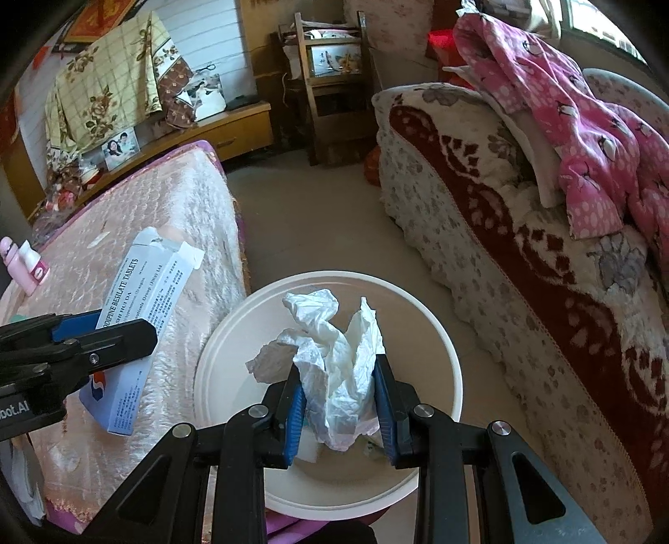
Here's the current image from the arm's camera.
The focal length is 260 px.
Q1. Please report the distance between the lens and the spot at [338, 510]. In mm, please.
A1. Approximately 150 mm.

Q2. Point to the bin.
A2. [439, 334]

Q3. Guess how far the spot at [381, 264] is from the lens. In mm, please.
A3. Maybe 806 mm.

